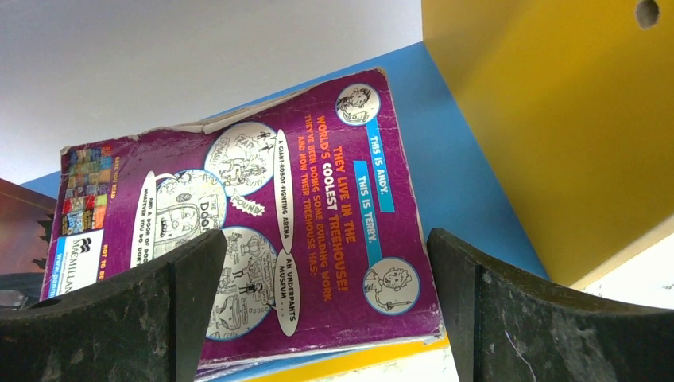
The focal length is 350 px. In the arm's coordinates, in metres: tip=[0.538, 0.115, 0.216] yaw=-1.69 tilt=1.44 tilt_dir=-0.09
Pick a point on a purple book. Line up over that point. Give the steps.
Purple book: at (281, 173)
Going straight down, the gripper lands at: (326, 240)
Gap right in the image ≈ -0.022 m
Gap up in the image ≈ 0.037 m
Image right, in the arm's axes = (cos(yaw), sin(yaw)) = (cos(-1.69), sin(-1.69)) = (-0.119, -0.993)
Image up, in the arm's axes = (-sin(yaw), cos(yaw)) = (0.993, -0.119)
Move = gap right · image right + gap up · image up = -0.022 · (-0.119, -0.993) + 0.037 · (0.993, -0.119) = (0.039, 0.017) m
Goal = tip + move = (0.538, 0.115) + (0.039, 0.017) = (0.577, 0.132) m
Length of the move = √(0.039² + 0.017²) = 0.043 m
Already lined up (within 0.02 m)? 0.043 ≥ 0.02, so no
